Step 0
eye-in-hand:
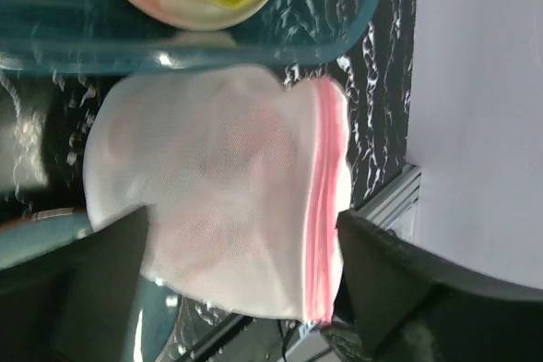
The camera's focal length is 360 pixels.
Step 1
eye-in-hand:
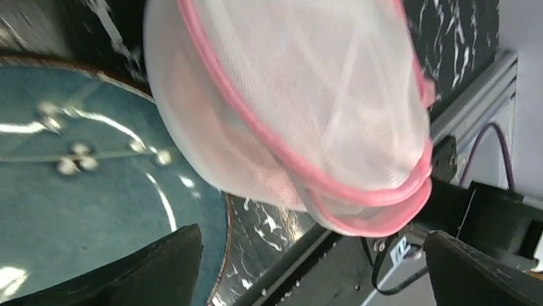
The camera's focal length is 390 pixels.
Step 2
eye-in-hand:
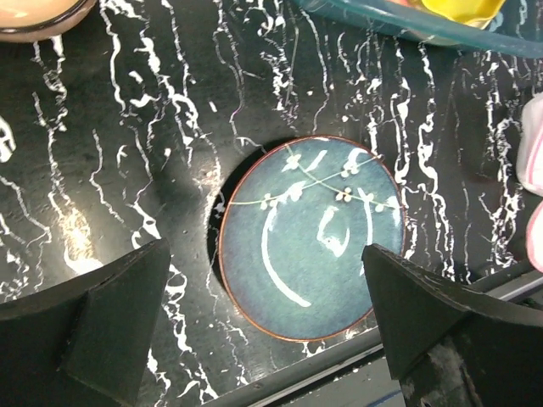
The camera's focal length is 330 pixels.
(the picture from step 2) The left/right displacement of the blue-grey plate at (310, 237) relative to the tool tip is 4 cm to the right.
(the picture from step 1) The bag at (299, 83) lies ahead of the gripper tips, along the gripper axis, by 5 cm.
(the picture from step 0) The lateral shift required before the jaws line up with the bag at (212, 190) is 2 cm to the left.
